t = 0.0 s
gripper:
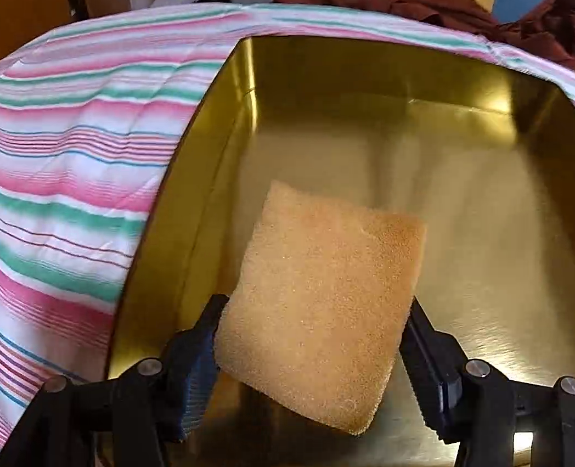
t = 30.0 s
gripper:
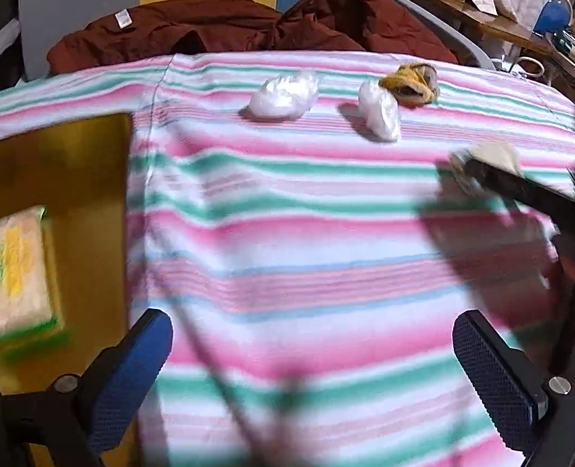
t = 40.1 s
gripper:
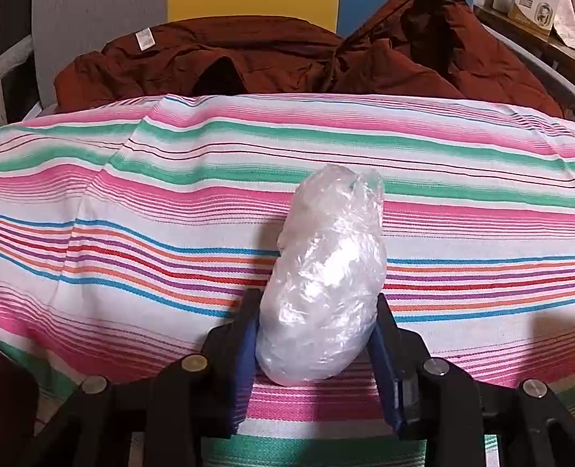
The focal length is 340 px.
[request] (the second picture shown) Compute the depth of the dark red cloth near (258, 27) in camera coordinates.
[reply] 759 mm
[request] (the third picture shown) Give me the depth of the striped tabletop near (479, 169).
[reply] 200 mm
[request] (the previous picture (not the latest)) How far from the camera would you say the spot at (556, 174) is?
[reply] 346 mm
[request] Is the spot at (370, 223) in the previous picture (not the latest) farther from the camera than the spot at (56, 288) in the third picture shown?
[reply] Yes
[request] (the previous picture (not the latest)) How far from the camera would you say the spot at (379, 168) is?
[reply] 295 mm
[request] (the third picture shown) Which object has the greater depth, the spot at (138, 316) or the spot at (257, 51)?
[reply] The spot at (257, 51)
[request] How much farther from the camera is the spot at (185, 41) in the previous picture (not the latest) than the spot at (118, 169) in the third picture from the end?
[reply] 408 mm
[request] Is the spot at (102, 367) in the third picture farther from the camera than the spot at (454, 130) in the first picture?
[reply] No
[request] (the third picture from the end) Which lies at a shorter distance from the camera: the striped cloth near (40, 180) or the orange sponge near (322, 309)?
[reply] The orange sponge
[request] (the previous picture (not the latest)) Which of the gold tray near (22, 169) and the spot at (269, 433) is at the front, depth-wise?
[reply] The spot at (269, 433)
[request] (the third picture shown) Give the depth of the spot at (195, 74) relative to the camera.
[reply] 510 mm
